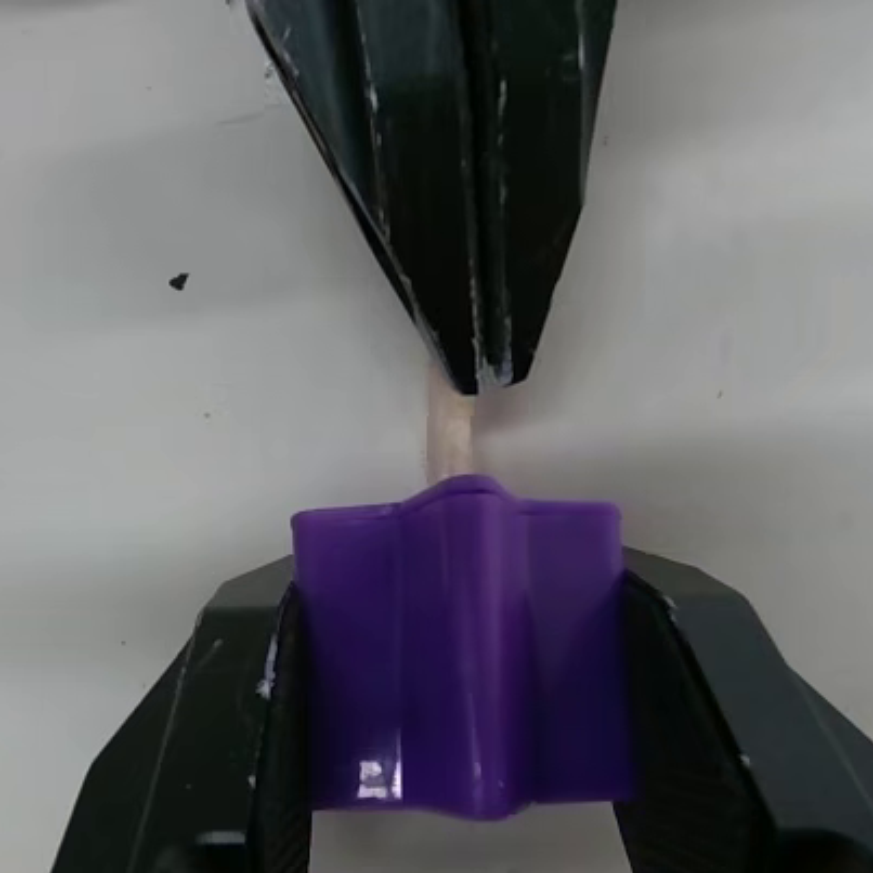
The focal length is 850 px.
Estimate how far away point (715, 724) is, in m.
0.06
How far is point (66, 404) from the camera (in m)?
0.11
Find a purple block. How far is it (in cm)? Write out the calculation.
Position in the image: (462, 601)
Edges: (453, 479), (473, 817)
Size in pixels = √((473 − 453)² + (817 − 479)²) = 339 px
Actual size ≈ 3.0 cm
Depth = focal length × actual size ÷ size in pixels = 850 × 3.0 ÷ 339 = 7.5 cm
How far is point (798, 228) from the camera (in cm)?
10.5
